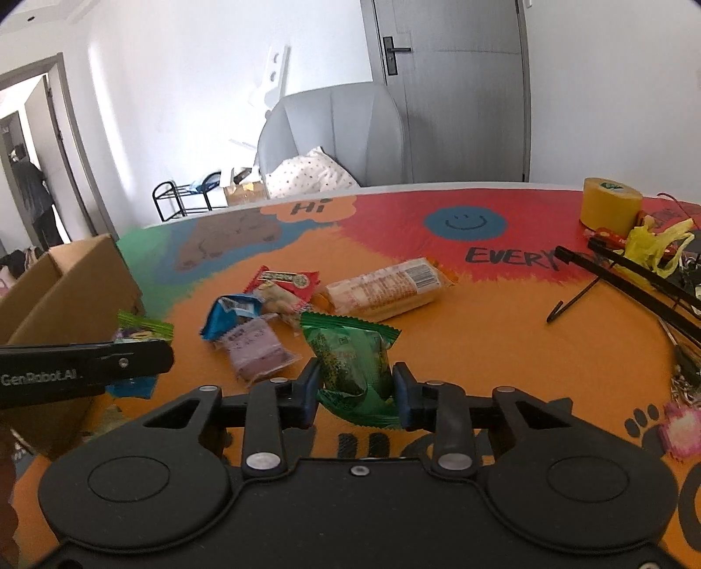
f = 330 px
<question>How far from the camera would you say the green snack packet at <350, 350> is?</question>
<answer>132 millimeters</answer>
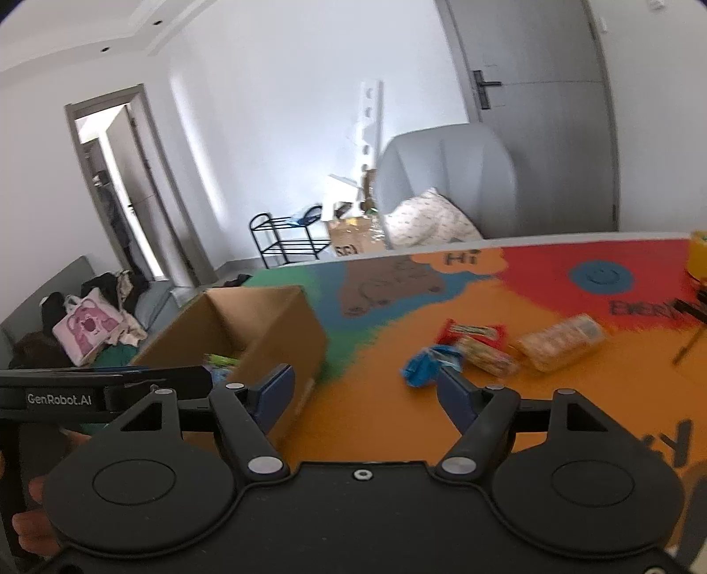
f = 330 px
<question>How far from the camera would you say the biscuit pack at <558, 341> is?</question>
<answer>267 millimeters</answer>
